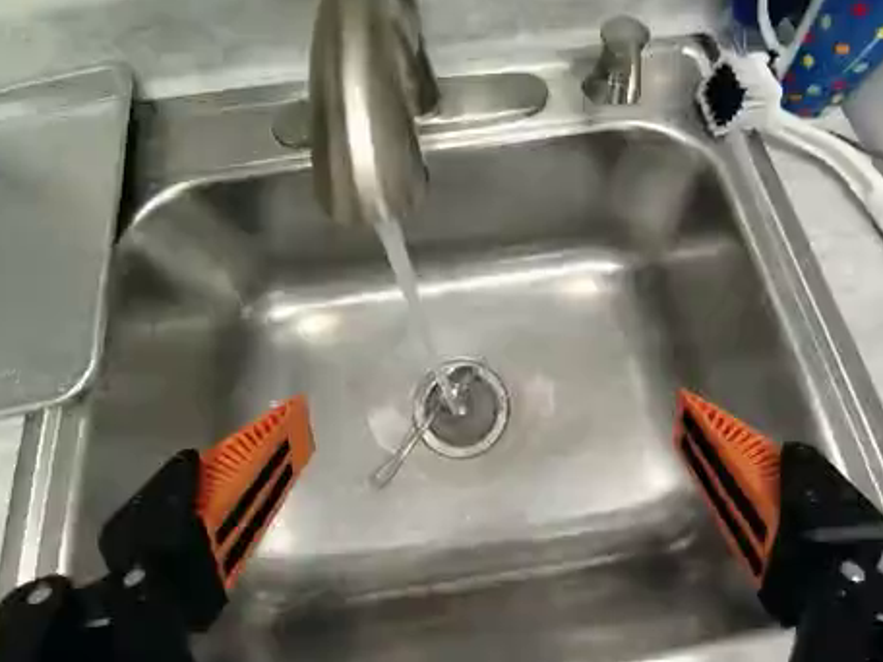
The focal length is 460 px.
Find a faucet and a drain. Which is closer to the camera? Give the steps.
Faucet: at (368, 80), depth ≈ 19.3 cm
Drain: at (463, 434), depth ≈ 54.1 cm
Compare the depths: 19.3 < 54.1
Closer: faucet
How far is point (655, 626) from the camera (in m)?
0.321
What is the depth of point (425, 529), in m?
0.499
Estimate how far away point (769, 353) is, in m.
0.373
